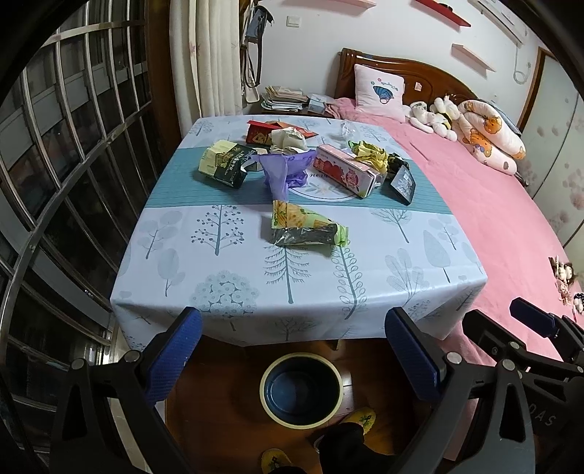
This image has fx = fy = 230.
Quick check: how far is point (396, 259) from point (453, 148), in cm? 137.7 centimeters
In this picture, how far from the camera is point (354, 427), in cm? 56.2 centimeters
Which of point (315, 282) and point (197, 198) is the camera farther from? point (197, 198)
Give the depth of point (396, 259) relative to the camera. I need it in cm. 32.1 centimeters
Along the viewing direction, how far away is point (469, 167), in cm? 96.4 centimeters
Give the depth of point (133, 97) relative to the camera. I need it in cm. 50.1 centimeters
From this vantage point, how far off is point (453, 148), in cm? 109.6 centimeters
